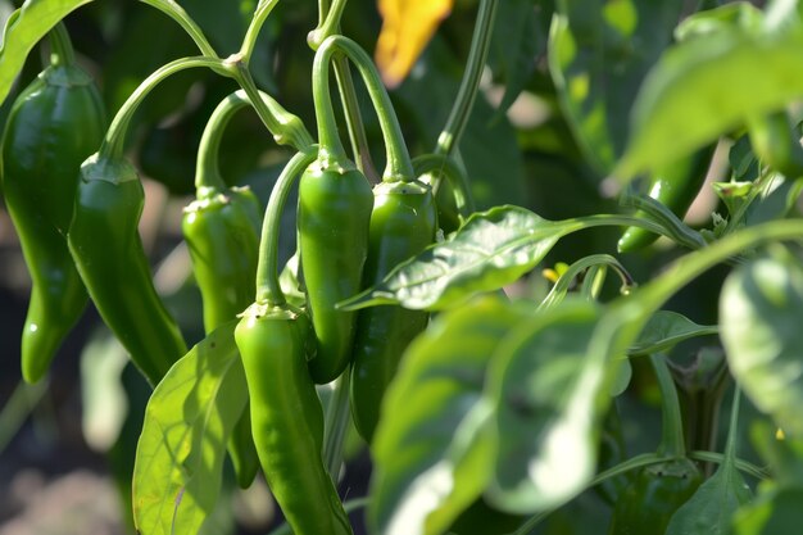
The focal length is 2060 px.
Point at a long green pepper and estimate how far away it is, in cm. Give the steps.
Position in the image: (386, 252)
Edge pixels: (367, 55), (371, 436)
Apparent span = sqrt((371 - 367)^2 + (436 - 55)^2) = 381 px
Actual span: about 13.6 cm
Depth = focal length * actual span / apparent span = 2060 * 13.6 / 381 = 73.5 cm
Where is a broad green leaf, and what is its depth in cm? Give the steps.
Position in the image: (471, 261)
Edge pixels: (343, 304), (574, 220)
Apparent span = sqrt((574 - 343)^2 + (304 - 220)^2) = 246 px
Actual span: about 7.9 cm
Depth = focal length * actual span / apparent span = 2060 * 7.9 / 246 = 66.2 cm
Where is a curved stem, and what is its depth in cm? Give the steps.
Position in the image: (273, 230)
Edge pixels: (261, 302), (296, 153)
Apparent span = sqrt((296 - 261)^2 + (302 - 153)^2) = 153 px
Actual span: about 5.4 cm
Depth = focal length * actual span / apparent span = 2060 * 5.4 / 153 = 72.7 cm
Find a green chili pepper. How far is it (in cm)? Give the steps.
Position in the image: (223, 257)
Edge pixels: (223, 99), (243, 484)
Apparent span = sqrt((243 - 223)^2 + (484 - 99)^2) = 386 px
Actual span: about 15.0 cm
Depth = focal length * actual span / apparent span = 2060 * 15.0 / 386 = 80.1 cm
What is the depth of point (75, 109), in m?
0.82
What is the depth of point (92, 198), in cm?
78.6
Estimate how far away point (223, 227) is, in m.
0.80
